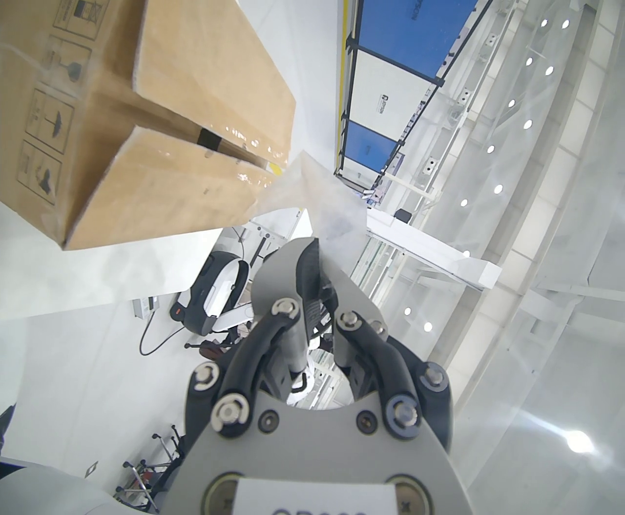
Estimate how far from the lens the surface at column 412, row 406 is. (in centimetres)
About 6.1 centimetres from the camera.

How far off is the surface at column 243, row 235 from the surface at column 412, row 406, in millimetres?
Around 2671 millimetres, point to point.

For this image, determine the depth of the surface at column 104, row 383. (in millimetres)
Estimated at 1538 millimetres.

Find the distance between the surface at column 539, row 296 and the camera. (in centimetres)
Roughly 486.1 centimetres.

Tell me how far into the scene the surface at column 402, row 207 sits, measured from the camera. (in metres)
Around 7.072 metres.

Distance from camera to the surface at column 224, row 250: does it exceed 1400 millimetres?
Yes

